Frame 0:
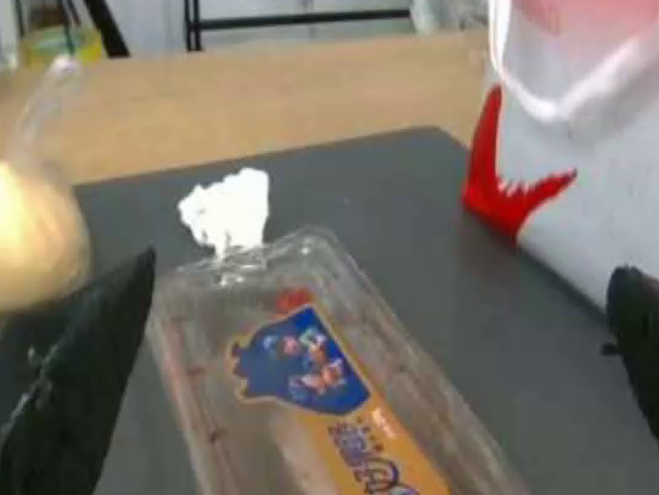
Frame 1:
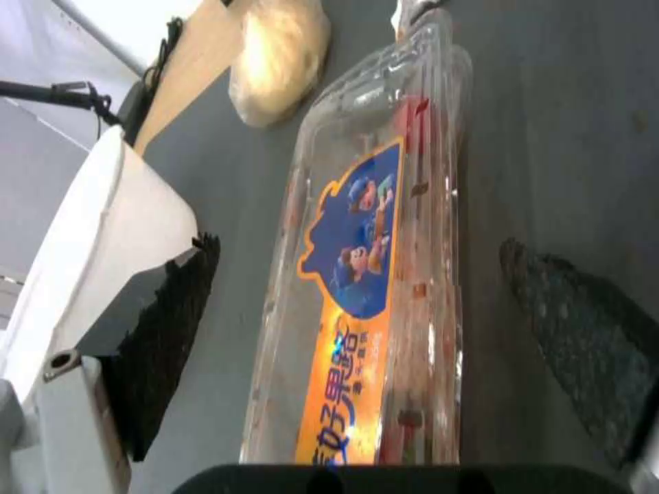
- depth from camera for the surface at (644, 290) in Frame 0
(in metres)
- 0.112 metres
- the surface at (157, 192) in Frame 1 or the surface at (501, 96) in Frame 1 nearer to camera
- the surface at (501, 96) in Frame 1
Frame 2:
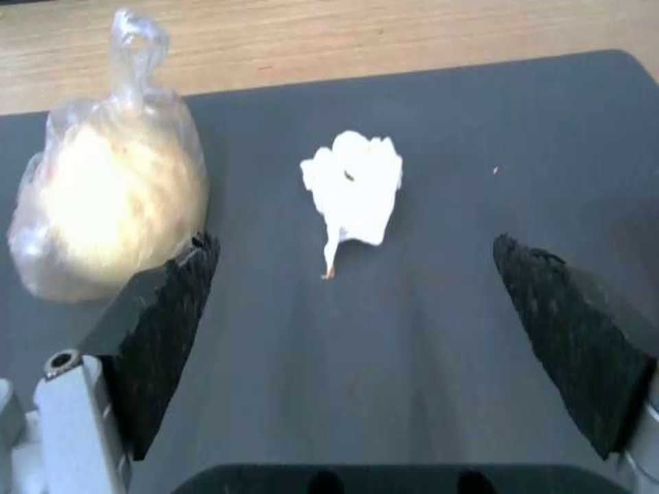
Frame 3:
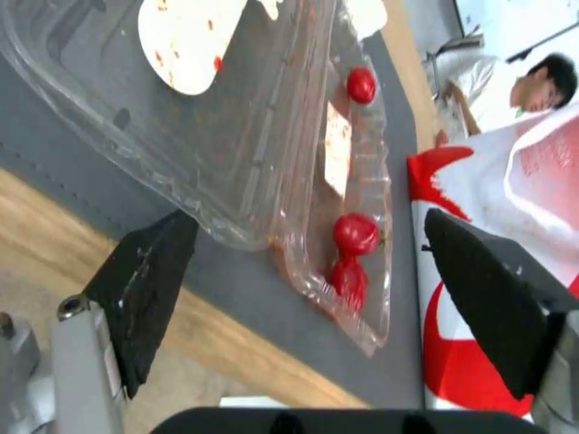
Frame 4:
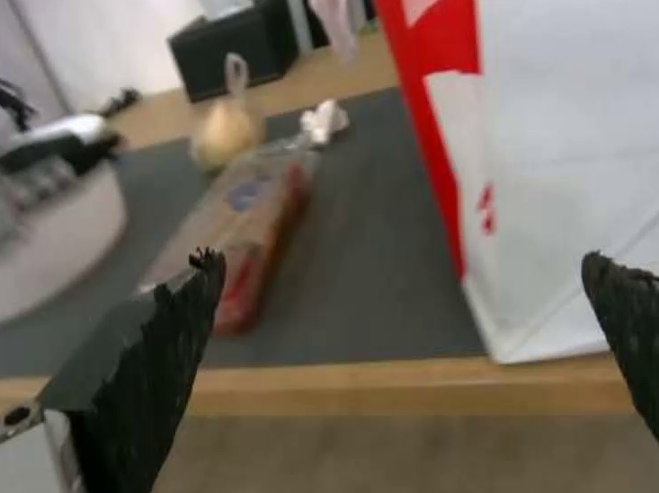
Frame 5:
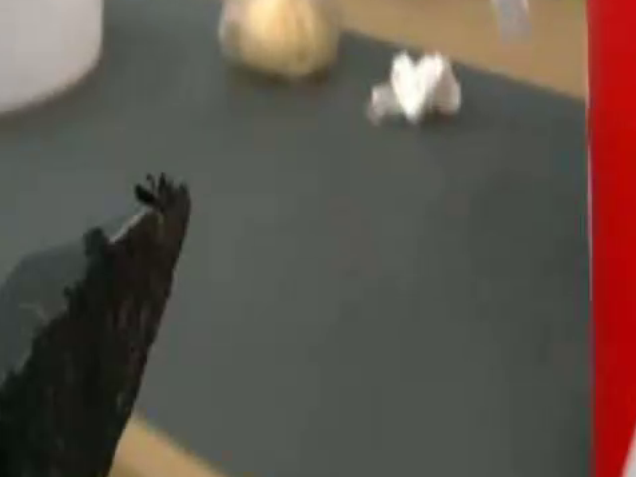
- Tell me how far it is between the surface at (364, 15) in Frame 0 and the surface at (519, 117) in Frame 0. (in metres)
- 3.319 metres
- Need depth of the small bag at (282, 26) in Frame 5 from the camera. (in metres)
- 0.506 metres
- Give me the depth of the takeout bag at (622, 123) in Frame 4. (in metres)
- 0.176 metres
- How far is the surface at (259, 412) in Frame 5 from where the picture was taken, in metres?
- 0.278 metres
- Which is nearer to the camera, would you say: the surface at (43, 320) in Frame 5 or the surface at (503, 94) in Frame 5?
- the surface at (43, 320) in Frame 5
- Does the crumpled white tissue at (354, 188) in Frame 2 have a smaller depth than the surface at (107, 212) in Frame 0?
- yes
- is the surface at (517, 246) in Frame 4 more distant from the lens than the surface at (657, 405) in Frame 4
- yes
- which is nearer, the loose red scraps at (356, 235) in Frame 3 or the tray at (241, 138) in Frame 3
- the tray
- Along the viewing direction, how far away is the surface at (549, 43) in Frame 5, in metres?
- 0.593 metres
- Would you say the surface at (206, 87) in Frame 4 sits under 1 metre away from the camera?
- yes
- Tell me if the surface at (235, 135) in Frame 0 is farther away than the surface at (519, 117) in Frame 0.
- yes
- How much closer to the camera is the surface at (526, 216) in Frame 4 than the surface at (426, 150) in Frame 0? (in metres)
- 0.337 metres
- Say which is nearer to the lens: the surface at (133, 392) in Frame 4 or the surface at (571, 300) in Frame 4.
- the surface at (133, 392) in Frame 4
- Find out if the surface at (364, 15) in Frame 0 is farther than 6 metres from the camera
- no
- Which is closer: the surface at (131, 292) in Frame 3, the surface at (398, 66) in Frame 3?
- the surface at (131, 292) in Frame 3
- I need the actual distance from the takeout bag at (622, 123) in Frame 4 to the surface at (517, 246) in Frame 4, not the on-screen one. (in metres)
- 0.063 metres
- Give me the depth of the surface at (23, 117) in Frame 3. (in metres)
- 0.085 metres
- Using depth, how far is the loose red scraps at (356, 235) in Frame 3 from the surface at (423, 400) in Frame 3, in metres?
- 0.193 metres
